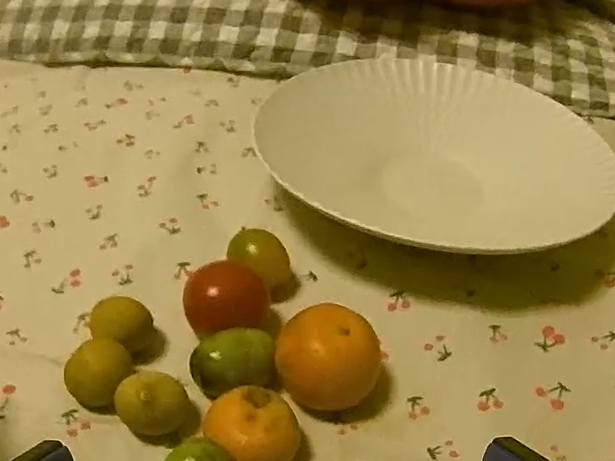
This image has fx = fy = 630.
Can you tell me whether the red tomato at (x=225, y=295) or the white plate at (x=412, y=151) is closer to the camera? red tomato
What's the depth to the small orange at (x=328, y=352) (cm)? 23.2
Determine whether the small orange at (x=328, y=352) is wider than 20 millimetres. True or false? true
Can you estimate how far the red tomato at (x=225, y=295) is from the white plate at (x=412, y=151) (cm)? 18.8
